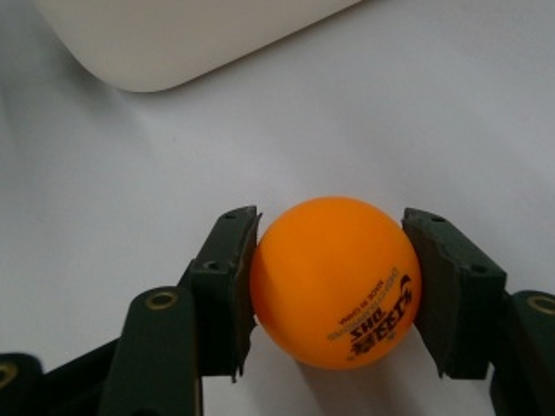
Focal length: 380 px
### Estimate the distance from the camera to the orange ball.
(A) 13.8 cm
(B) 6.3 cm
(B)

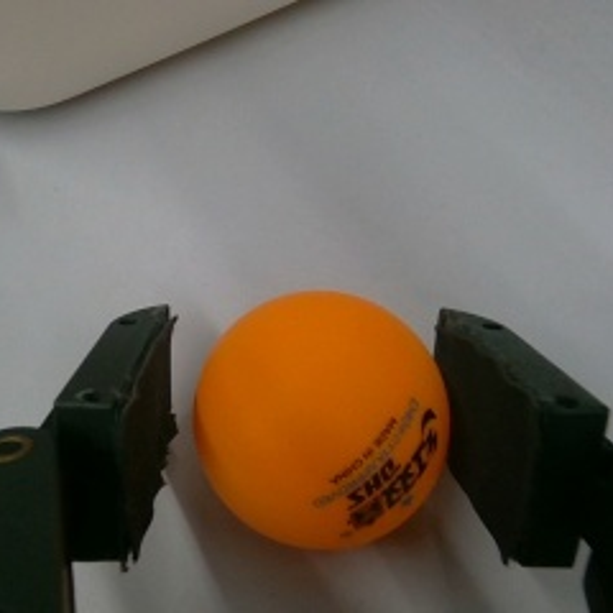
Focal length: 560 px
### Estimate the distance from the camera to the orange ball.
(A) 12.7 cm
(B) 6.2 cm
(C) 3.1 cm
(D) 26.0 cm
(B)

